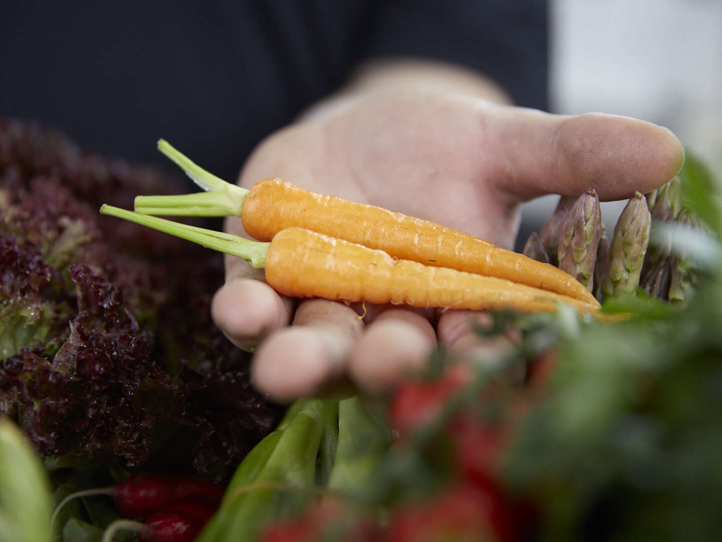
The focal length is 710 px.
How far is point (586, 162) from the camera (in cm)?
26.5
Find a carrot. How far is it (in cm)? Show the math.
Pixel: (360, 270)
Endpoints: (100, 209), (595, 310)
Span in pixels = √((595 - 100)² + (310 - 209)²) = 505 px
Physical span ≈ 17.9 cm
Distance = focal length · physical span / span in pixels = 710 · 17.9 / 505 = 25.2 cm
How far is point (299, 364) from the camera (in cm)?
20.0
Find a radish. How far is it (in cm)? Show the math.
Pixel: (149, 493)
Endpoints: (55, 507), (223, 487)
Span in pixels = √((223 - 55)² + (507 - 487)²) = 169 px
Physical span ≈ 6.0 cm
Distance = focal length · physical span / span in pixels = 710 · 6.0 / 169 = 25.2 cm
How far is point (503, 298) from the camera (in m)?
0.24
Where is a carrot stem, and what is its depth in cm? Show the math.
Pixel: (198, 236)
Endpoints: (100, 208), (265, 255)
Span in pixels = √((265 - 100)² + (255 - 208)²) = 172 px
Physical span ≈ 6.4 cm
Distance = focal length · physical span / span in pixels = 710 · 6.4 / 172 = 26.4 cm
